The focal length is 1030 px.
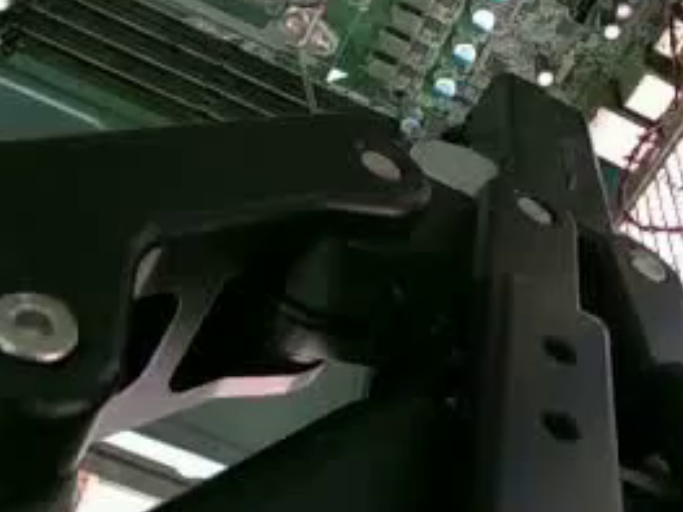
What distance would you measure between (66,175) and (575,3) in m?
0.28

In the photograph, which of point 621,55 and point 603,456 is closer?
point 603,456

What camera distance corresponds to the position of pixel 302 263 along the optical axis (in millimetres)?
110

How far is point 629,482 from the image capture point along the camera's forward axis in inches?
3.76

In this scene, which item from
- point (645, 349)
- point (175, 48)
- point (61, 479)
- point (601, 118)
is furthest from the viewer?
point (175, 48)

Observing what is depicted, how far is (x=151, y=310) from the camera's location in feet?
0.33

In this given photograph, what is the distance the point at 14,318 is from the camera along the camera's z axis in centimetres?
7.8

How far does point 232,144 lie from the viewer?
0.11 metres

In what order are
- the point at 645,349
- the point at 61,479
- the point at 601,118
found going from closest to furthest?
the point at 61,479
the point at 645,349
the point at 601,118

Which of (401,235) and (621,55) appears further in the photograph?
(621,55)

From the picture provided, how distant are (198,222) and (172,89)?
296mm

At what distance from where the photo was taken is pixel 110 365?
0.256 feet

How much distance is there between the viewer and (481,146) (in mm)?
148

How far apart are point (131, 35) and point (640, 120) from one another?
0.595 ft

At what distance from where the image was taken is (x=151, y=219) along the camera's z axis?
94 mm

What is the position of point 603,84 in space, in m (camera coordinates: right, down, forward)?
(0.093, -0.060, 0.354)

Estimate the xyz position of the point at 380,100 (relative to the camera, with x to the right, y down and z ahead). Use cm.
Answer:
(1.5, -5.7, 37.6)

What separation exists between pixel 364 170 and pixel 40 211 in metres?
0.04

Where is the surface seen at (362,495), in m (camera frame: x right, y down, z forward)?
(0.002, 0.018, 0.081)

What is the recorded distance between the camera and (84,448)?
3.14 inches
